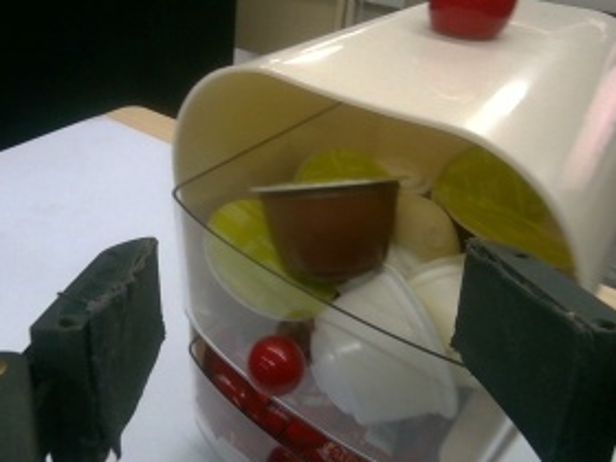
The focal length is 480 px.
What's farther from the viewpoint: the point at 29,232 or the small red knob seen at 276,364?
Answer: point at 29,232
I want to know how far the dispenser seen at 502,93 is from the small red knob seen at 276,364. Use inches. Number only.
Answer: 3.6
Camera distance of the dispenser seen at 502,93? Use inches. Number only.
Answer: 4.8
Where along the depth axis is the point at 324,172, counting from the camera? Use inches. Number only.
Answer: 7.9
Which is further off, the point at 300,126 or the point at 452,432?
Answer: point at 300,126
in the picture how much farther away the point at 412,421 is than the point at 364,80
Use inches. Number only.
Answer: 0.9
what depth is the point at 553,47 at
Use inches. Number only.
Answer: 6.2
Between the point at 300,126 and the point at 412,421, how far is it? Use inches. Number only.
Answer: 4.6
